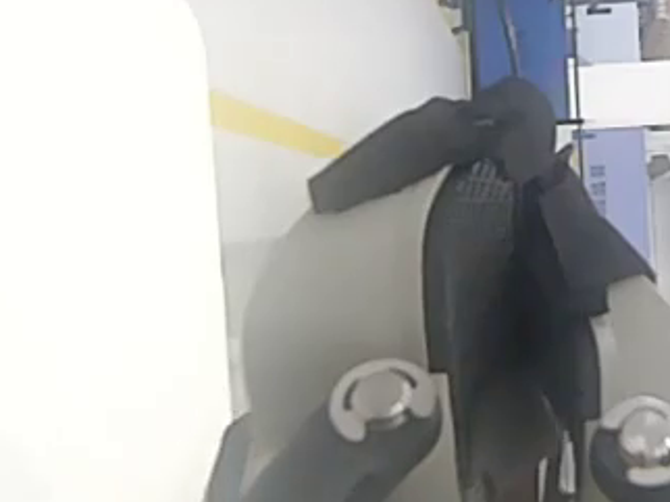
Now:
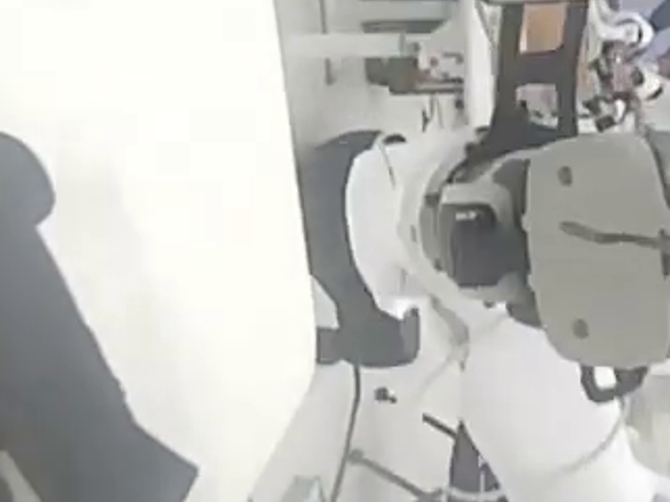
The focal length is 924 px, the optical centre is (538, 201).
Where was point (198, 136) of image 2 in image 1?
[125, 458]
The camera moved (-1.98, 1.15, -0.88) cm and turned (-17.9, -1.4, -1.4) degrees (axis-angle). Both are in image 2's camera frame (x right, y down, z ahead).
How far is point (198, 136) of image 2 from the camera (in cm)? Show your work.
In image 1: (125, 458)
Lens distortion: small
Corrected for the turn = (125, 458) rotated by (17.9, 1.4, 1.4) degrees = (163, 153)
Parallax in x = 163 − 198 = -35 px
Pixels from centre = 163 − 538 = -375 px
Depth = (focal length × move right − pixels from centre × move ahead) / parallax = (924 × (-1.98) − (-375) × (-0.88)) / (-35) = (-1829.52 − 330) / (-35) = -2159.52 / (-35) = 61.7 cm
